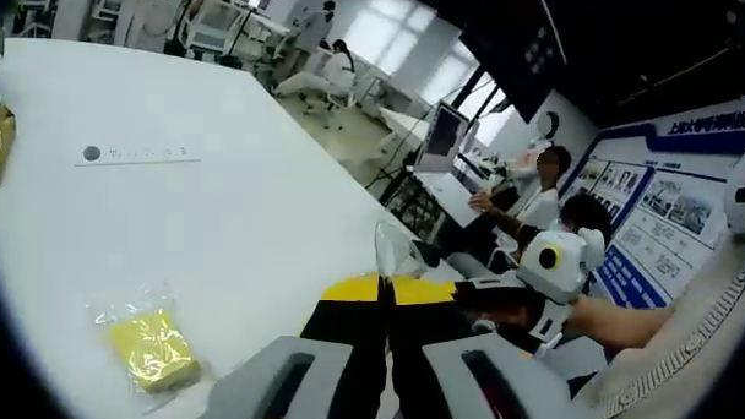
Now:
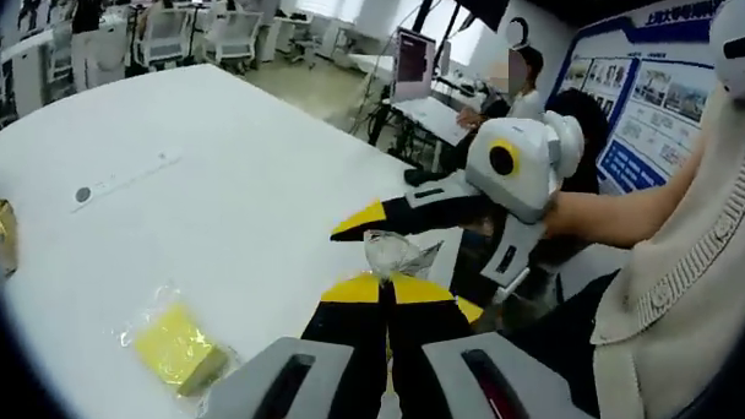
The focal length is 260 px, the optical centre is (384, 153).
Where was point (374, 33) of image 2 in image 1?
[407, 91]
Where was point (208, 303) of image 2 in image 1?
[191, 313]
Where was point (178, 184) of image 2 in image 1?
[189, 184]
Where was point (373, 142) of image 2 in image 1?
[383, 202]
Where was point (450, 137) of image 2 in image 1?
[460, 217]
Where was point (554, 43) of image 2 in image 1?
[578, 141]
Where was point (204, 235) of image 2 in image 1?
[203, 246]
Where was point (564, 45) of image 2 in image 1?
[585, 144]
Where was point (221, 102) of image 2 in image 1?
[251, 117]
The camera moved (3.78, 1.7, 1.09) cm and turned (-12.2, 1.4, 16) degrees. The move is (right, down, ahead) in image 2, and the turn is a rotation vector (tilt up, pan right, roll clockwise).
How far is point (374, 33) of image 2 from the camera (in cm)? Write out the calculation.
Match in image 1: (407, 91)
Lens distortion: too large to triangulate
Depth ≈ 463.1 cm
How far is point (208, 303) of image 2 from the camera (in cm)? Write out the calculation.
Match in image 1: (191, 313)
Lens distortion: too large to triangulate
Depth ≈ 23.3 cm
